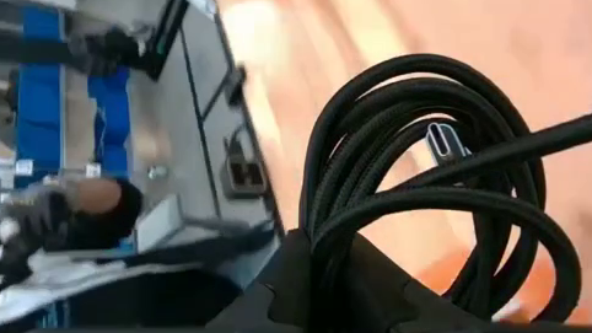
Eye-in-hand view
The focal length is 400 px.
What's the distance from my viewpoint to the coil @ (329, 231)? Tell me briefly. 3.4 inches from the camera.
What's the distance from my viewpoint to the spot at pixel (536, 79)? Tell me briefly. 9.4 inches from the camera.
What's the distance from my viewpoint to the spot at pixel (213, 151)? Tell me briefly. 92.0 inches from the camera.
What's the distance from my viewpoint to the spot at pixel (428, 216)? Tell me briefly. 11.5 inches from the camera.
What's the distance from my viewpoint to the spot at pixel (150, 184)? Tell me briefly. 114.8 inches from the camera.
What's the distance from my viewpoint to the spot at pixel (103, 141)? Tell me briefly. 116.8 inches from the camera.
